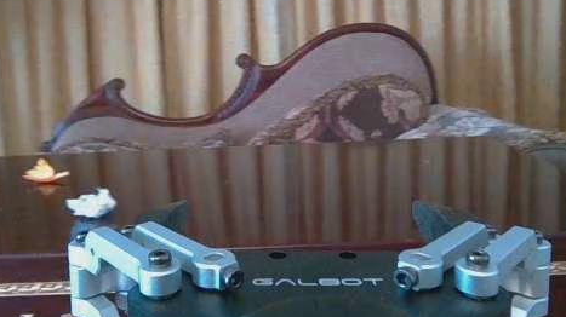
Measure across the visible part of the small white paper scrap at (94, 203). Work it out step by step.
Physical span ≈ 4.4 cm
Endpoints: (72, 212), (112, 197)
Span in pixels = √((112 − 72)² + (212 − 197)²) = 43 px
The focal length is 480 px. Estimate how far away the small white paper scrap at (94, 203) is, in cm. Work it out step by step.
Depth = focal length × physical span ÷ span in pixels = 480 × 4.4 ÷ 43 = 49.1 cm
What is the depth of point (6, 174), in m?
0.73
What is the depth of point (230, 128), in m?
1.98
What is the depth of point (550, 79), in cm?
258.1
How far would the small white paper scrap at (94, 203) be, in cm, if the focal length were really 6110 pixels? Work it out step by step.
Depth = focal length × physical span ÷ span in pixels = 6110 × 4.4 ÷ 43 = 625.2 cm
